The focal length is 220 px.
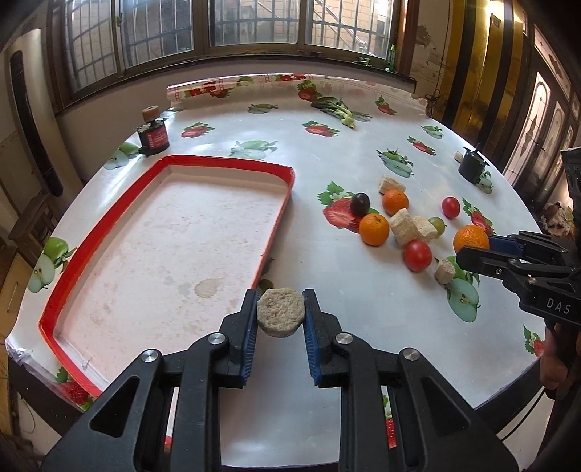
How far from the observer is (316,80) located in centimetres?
55.2

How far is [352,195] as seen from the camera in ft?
0.945

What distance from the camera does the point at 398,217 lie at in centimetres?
21.5

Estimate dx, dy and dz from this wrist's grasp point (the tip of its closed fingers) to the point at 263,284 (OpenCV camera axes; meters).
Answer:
(-0.014, 0.007, 0.070)

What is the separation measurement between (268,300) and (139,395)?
2.86 inches

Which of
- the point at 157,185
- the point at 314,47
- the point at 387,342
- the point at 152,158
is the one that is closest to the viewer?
the point at 387,342

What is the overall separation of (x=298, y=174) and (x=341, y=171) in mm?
68

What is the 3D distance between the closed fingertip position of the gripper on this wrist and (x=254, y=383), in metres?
0.077

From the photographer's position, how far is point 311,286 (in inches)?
7.85

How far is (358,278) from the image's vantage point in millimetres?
205

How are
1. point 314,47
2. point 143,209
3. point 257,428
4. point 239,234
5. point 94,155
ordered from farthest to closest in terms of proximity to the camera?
point 94,155 > point 314,47 > point 143,209 > point 239,234 > point 257,428

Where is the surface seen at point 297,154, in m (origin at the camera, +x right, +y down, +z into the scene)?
(0.030, -0.139, 0.352)

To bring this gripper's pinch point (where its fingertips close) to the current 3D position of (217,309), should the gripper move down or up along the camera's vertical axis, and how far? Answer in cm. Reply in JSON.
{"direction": "down", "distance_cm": 2.4}

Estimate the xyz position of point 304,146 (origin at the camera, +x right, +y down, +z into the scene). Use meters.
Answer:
(0.044, -0.162, 0.373)

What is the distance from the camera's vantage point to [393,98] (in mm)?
587

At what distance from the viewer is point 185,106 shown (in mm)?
533

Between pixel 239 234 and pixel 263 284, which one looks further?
pixel 239 234

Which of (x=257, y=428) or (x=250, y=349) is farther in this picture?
(x=257, y=428)

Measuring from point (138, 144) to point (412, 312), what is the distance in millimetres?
541

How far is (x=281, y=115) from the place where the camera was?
48.7 cm

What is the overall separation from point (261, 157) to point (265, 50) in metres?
1.261

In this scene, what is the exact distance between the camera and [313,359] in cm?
7.6

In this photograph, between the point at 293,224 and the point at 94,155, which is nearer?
the point at 293,224

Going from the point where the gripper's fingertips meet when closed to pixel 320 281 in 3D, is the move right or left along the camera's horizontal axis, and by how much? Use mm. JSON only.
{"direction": "right", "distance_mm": 38}

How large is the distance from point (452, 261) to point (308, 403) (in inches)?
9.20

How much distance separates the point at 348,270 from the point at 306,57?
1353 mm

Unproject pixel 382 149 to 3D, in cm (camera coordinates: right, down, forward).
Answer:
(20.9, -18.0, 39.4)
